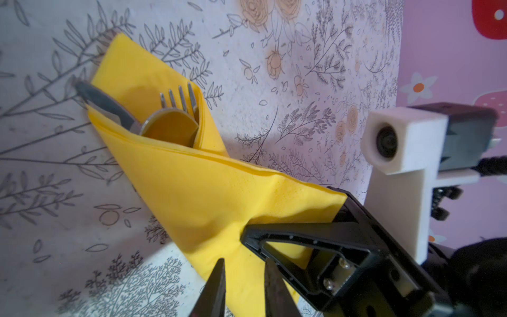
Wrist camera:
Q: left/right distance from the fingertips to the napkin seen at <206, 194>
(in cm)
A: 2.1 to the left
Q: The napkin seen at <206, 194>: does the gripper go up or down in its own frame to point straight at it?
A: up
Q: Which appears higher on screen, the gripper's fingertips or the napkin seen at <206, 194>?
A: the napkin seen at <206, 194>
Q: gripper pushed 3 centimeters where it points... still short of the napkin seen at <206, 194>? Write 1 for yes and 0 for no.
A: 0
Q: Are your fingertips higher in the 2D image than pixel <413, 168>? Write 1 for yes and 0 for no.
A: 0
